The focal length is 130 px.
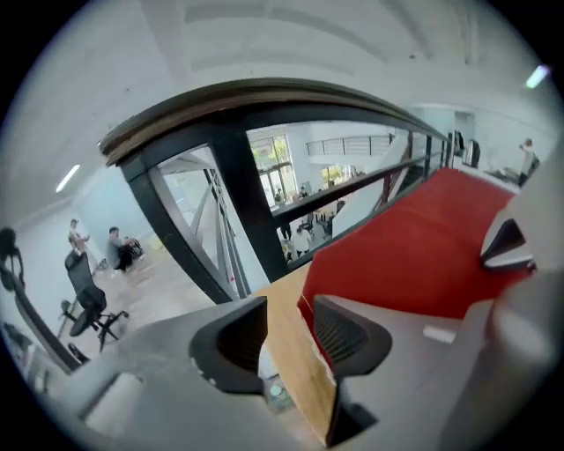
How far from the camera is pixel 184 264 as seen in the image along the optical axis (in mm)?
213

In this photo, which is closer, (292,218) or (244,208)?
(244,208)

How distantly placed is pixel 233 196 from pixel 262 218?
67 mm

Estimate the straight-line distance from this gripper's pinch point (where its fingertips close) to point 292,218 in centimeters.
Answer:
20.8

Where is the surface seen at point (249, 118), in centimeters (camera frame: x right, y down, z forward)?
(-5.4, -17.1, 16.3)

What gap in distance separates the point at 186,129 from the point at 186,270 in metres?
0.240

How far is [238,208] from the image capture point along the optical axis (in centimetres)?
22.2

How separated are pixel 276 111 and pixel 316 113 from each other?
87mm

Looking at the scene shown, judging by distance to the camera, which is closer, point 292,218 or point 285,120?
point 285,120

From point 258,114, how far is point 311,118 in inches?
4.12

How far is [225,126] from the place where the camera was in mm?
154

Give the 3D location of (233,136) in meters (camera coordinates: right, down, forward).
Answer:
(-0.079, -0.142, 0.167)

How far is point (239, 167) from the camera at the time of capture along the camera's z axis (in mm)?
193

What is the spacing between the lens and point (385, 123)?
30.3cm

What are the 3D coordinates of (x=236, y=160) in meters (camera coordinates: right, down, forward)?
(-0.076, -0.109, 0.187)

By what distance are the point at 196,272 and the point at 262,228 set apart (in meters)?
0.160

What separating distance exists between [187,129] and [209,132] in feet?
0.103

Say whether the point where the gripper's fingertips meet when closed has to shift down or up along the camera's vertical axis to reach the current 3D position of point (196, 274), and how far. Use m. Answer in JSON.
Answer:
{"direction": "down", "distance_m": 0.034}

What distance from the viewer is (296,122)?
0.199 metres

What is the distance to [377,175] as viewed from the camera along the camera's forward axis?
41.0 centimetres

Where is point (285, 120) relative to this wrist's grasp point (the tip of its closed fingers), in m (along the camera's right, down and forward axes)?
(-0.009, -0.241, 0.077)

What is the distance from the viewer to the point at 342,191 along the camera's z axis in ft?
1.147

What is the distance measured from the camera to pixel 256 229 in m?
0.255
